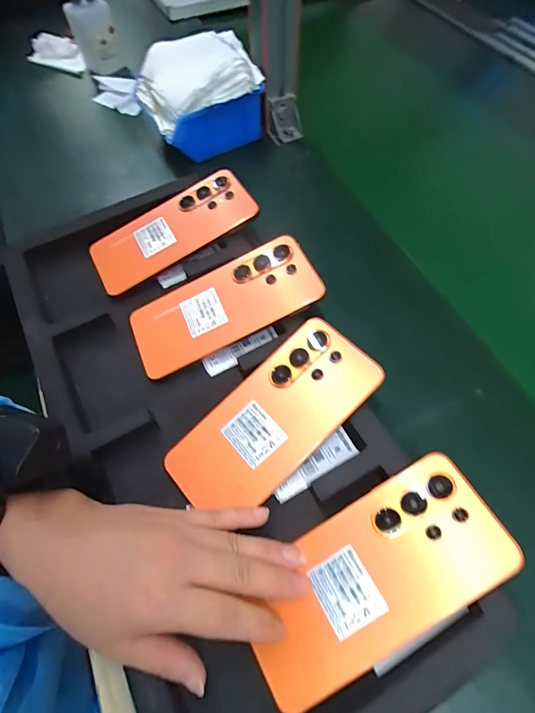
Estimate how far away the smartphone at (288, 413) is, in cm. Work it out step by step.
Edge pixels: (191, 504), (353, 343)
True span across the line of sight ≈ 17.4 cm
Span in the image = √((353 − 191)² + (504 − 343)²) = 228 px
Focal length ≈ 380 px
Distance from the camera = focal length × true span / span in the image = 380 × 17.4 / 228 = 29.0 cm
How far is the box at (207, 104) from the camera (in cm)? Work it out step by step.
Edge pixels: (200, 32), (200, 162)
True span across the line of sight ≈ 16.0 cm
Span in the image = 162 − 32 = 130 px
Distance from the camera = focal length × true span / span in the image = 380 × 16.0 / 130 = 46.8 cm
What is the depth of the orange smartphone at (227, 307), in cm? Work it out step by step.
Edge pixels: (137, 349), (310, 262)
True span across the line of sight ≈ 17.3 cm
Span in the image = √((310 − 137)² + (349 − 262)²) = 194 px
Distance from the camera = focal length × true span / span in the image = 380 × 17.3 / 194 = 33.9 cm
